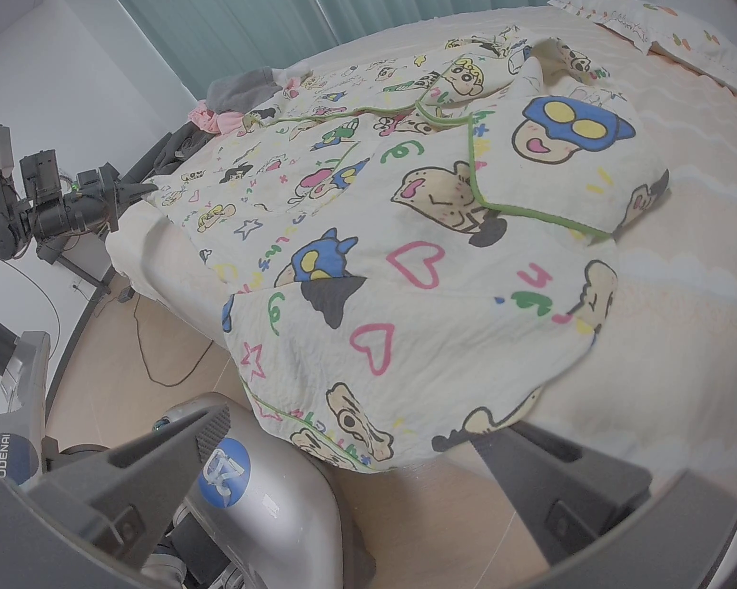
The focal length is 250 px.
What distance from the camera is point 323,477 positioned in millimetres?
261

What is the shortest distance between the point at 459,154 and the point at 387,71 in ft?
1.023

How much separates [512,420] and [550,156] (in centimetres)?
9.9

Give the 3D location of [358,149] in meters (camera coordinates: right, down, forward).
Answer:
(-0.006, -0.115, 0.179)

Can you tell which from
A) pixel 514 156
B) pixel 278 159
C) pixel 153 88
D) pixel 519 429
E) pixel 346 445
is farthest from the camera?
pixel 153 88

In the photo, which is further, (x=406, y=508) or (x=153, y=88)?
(x=153, y=88)

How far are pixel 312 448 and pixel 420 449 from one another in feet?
0.294

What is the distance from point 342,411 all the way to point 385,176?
122 mm

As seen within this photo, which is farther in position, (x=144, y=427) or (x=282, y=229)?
(x=144, y=427)

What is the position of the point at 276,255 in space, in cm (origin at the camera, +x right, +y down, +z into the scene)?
(-5.4, -2.3, 13.8)

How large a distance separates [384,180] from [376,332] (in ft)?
0.246

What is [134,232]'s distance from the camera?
0.361 meters

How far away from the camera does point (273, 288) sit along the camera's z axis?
13.1cm

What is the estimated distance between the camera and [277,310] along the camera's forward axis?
12.8 cm

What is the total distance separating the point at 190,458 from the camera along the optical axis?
2.16 inches

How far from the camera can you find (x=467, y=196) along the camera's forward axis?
96 millimetres

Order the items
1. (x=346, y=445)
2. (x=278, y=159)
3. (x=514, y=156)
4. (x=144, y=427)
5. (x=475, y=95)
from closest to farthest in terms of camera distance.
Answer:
1. (x=514, y=156)
2. (x=346, y=445)
3. (x=475, y=95)
4. (x=278, y=159)
5. (x=144, y=427)

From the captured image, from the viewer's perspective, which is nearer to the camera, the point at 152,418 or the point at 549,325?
the point at 549,325

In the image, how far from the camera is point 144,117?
142.9 cm

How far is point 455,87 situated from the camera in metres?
0.163

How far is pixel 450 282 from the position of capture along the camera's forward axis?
93 millimetres

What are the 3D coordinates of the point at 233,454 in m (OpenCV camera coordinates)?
(-0.173, 0.215, 0.263)
